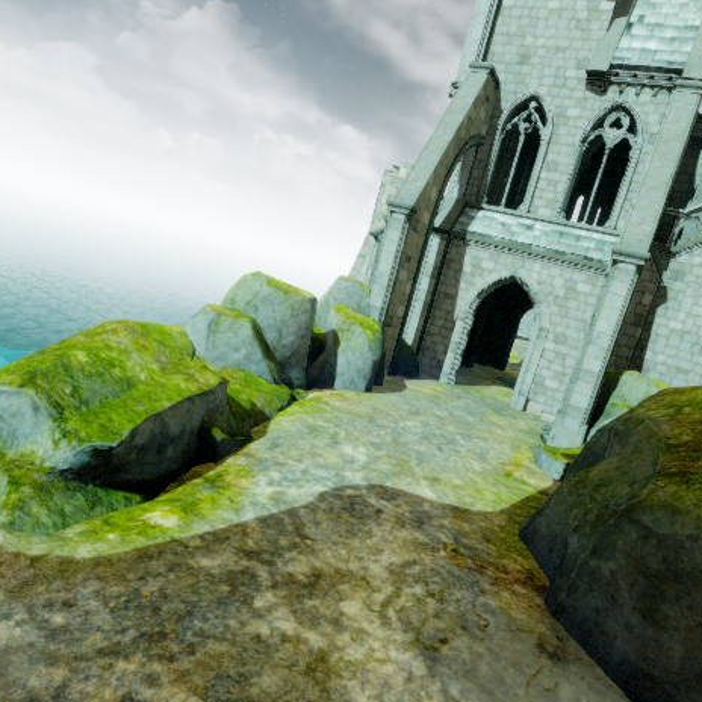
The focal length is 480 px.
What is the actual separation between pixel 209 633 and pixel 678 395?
780cm

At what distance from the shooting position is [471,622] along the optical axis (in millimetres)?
5069

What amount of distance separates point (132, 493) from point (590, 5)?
21268 millimetres

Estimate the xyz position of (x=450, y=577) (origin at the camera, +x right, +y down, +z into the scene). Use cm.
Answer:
(125, 284, 584)

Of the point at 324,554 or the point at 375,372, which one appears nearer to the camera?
the point at 324,554

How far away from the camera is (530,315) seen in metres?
52.4

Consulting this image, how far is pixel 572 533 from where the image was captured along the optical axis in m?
6.02

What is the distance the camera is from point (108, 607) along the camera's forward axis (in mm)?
4302

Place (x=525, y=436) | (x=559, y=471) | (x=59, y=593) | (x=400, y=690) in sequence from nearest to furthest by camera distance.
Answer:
(x=400, y=690)
(x=59, y=593)
(x=559, y=471)
(x=525, y=436)

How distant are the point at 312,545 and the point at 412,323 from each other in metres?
14.5

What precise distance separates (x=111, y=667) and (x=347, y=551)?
283 cm

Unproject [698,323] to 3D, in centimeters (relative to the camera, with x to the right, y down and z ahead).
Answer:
(1243, -99, 1622)

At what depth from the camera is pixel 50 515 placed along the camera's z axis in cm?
546

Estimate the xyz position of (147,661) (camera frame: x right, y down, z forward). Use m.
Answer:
(-1.57, 2.44, 3.84)

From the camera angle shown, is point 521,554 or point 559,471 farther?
point 559,471

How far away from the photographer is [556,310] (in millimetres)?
17276

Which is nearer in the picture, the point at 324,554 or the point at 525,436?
the point at 324,554

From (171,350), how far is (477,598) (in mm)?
6187

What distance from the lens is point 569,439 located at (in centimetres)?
1306

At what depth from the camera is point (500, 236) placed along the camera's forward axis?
1802 cm

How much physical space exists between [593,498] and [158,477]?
6149 mm

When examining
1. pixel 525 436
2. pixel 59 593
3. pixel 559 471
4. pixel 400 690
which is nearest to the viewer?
pixel 400 690

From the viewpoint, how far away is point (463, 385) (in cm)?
2015
